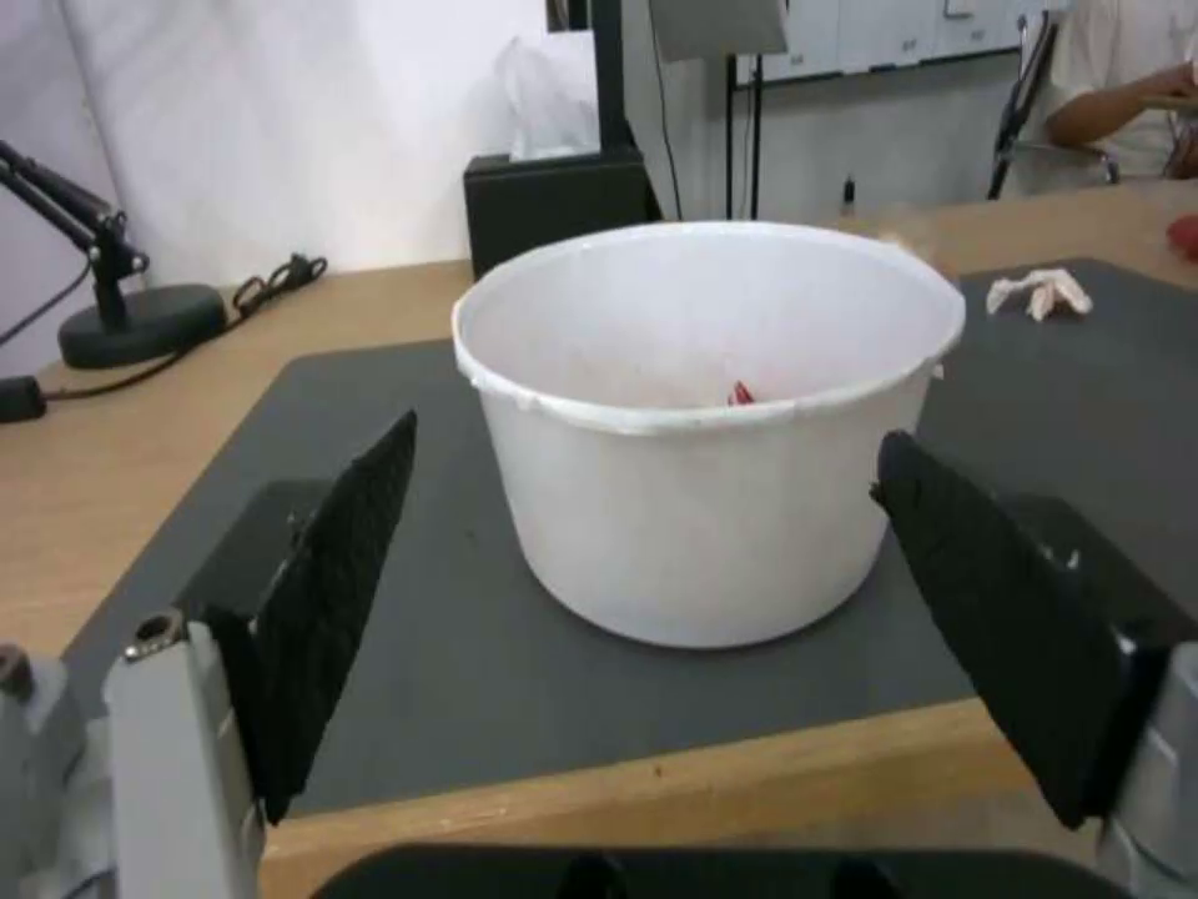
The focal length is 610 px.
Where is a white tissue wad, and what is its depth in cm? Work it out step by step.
Position in the image: (547, 70)
Endpoints: (508, 100), (597, 90)
Size in the image = √((597 − 508)² + (100 − 90)²) = 90 px
True size ≈ 10.0 cm
Distance = focal length × true size ÷ size in the image = 610 × 10.0 ÷ 90 = 67.8 cm
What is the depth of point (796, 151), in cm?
288.9
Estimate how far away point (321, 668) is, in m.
0.093
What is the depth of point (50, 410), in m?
0.508
